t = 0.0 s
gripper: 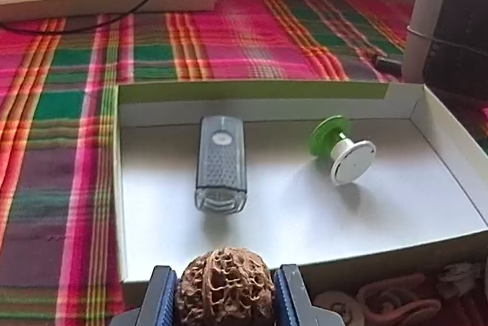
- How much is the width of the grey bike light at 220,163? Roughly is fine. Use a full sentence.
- A grasp on the grey bike light at 220,163 requires a jaw opening of about 3 centimeters.
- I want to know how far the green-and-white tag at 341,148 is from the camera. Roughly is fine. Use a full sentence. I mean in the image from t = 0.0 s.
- The camera sees the green-and-white tag at 341,148 at a depth of 24 centimeters.
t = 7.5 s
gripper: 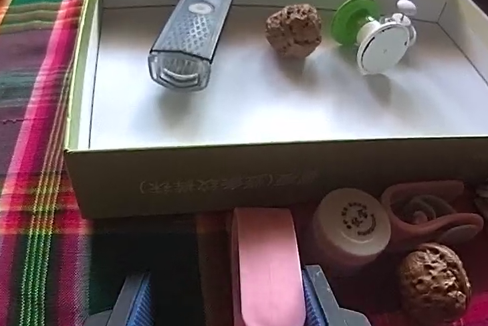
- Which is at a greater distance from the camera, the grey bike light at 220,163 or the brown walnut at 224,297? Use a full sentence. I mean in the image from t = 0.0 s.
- Comparing the brown walnut at 224,297 and the grey bike light at 220,163, the more distant object is the grey bike light.
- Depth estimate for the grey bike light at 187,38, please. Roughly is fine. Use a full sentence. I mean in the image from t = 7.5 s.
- From the lens, the grey bike light at 187,38 is about 17 centimeters away.
